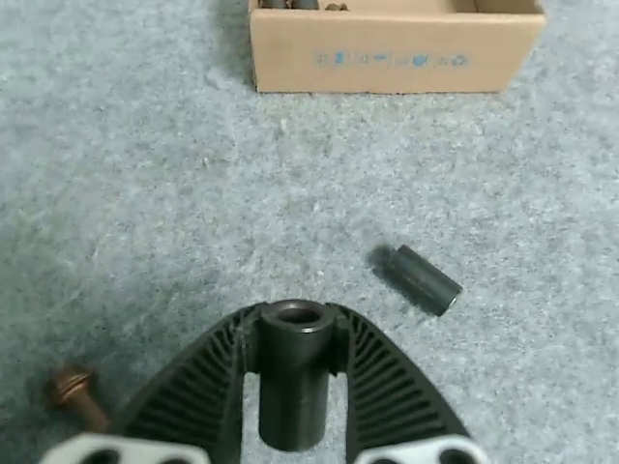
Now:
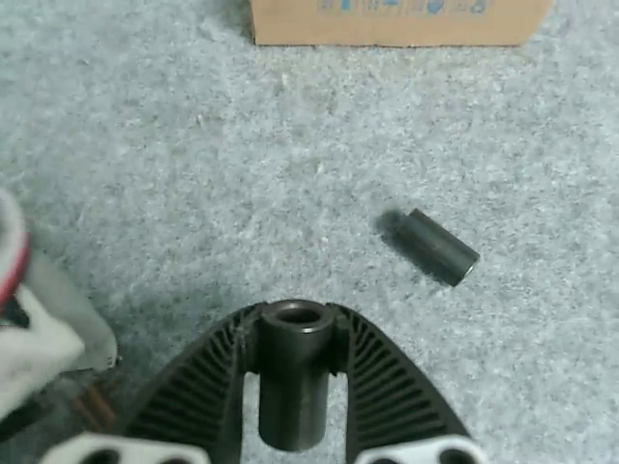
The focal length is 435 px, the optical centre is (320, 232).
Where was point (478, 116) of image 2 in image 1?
[461, 157]
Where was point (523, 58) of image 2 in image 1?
[502, 104]
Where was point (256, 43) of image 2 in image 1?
[258, 91]
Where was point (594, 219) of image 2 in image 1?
[568, 254]
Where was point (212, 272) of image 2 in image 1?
[216, 304]
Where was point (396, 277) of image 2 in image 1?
[386, 308]
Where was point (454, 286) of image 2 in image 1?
[439, 316]
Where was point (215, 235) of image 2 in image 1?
[219, 269]
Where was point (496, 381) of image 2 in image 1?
[479, 405]
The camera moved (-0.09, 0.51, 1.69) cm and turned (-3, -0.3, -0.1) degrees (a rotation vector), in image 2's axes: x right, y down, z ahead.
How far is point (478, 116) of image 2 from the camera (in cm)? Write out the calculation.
In image 1: (461, 157)
Lens distortion: small
Corrected for the turn = (461, 157) rotated by (3, 0.3, 0.1) degrees = (465, 133)
Parallax in y = 133 - 116 = 17 px
Pixels from centre = 133 - 232 = -99 px
Depth = (focal length * move down - pixels from centre * move ahead) / parallax = (435 * 0.51 - (-99) * 1.69) / 17 = (221.85 - (-167.31)) / 17 = 389.16 / 17 = 22.9 cm
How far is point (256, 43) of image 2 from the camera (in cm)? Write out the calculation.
In image 1: (258, 91)
Lens distortion: small
Corrected for the turn = (258, 91) rotated by (3, 0.3, 0.1) degrees = (259, 65)
Parallax in y = 65 - 43 = 22 px
Pixels from centre = 65 - 232 = -167 px
Depth = (focal length * move down - pixels from centre * move ahead) / parallax = (435 * 0.51 - (-167) * 1.69) / 22 = (221.85 - (-282.23)) / 22 = 504.08 / 22 = 22.9 cm
